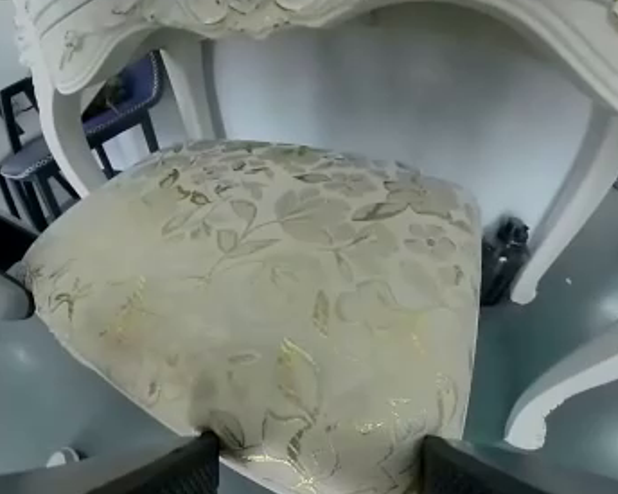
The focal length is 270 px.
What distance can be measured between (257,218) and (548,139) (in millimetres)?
626

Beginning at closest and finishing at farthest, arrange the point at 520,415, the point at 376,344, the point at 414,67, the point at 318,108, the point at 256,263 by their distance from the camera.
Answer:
1. the point at 376,344
2. the point at 256,263
3. the point at 520,415
4. the point at 414,67
5. the point at 318,108

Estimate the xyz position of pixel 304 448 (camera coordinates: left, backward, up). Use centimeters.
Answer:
(0.2, -7.0, -6.2)

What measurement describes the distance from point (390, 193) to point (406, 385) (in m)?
0.101

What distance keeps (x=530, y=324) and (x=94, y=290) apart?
0.808m

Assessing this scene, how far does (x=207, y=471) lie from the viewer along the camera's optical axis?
0.209 ft

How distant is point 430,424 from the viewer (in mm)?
73

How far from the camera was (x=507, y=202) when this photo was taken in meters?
0.545

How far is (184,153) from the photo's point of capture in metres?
0.185

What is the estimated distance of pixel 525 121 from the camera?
1.457 feet

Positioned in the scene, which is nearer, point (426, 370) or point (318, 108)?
point (426, 370)

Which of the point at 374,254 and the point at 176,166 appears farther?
the point at 176,166

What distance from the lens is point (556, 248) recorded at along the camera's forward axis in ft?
1.493

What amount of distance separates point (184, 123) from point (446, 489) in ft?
2.840

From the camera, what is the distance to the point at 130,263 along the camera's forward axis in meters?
0.120

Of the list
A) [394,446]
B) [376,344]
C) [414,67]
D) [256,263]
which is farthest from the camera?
[414,67]

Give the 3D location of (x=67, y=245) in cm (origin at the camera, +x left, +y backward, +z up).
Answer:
(14.3, -13.2, 0.8)

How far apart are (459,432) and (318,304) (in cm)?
7.2

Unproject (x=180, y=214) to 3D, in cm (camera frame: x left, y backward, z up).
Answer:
(6.7, -13.8, 1.9)

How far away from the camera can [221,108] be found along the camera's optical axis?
2.413 ft

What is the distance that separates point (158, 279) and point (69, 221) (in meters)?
0.099

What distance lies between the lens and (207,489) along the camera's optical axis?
0.062m
